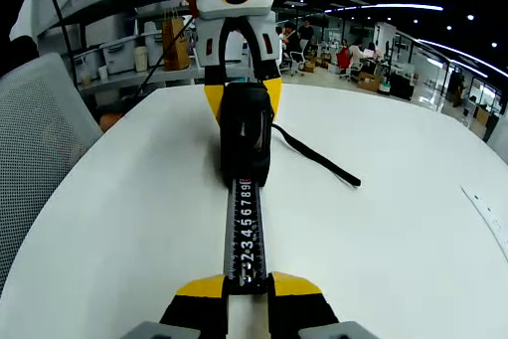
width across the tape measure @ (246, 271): 24 mm
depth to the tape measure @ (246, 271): 119 mm
